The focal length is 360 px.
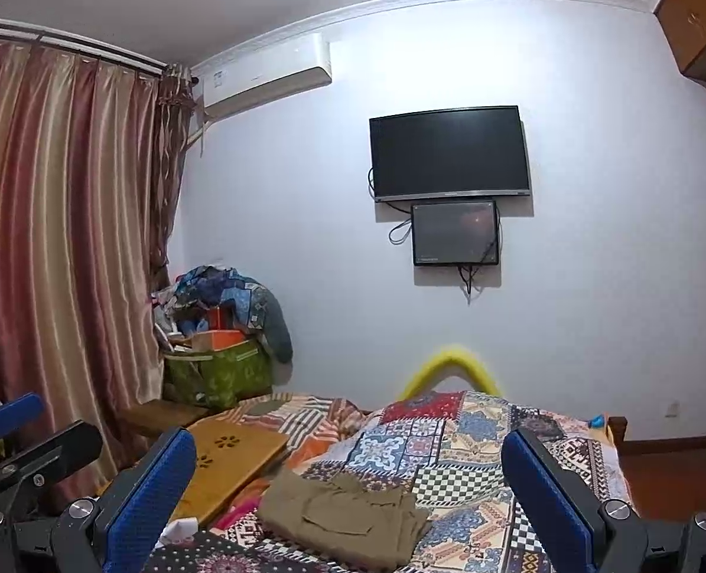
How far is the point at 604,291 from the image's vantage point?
1409mm

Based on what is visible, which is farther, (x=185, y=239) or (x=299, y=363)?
(x=185, y=239)

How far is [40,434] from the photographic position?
1.004 metres

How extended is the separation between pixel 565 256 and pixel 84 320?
229.5 centimetres

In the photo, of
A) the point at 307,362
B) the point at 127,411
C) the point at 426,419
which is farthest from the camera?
the point at 307,362

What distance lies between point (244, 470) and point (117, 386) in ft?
3.657

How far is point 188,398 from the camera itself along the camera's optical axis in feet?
5.570

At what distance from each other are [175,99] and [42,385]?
1873mm

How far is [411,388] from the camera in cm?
175.1

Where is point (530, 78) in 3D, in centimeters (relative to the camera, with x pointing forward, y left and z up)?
(143.6, -86.0, 105.2)

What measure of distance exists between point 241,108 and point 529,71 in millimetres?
1661

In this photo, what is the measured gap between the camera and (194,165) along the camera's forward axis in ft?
7.149

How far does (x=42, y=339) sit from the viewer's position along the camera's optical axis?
1156 mm

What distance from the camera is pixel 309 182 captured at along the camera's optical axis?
1892 mm

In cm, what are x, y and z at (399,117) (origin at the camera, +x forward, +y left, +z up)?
(163.0, -22.2, 82.7)

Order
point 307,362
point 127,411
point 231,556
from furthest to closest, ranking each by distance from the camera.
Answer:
point 307,362, point 127,411, point 231,556

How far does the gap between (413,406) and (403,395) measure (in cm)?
82.7

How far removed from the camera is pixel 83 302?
143.3 centimetres

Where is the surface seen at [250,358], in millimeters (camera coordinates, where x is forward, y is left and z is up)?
(1842, 541, -372)

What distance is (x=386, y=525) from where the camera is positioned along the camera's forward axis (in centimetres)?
50.4

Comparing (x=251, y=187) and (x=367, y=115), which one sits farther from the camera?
(x=251, y=187)

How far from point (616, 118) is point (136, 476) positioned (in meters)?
2.022
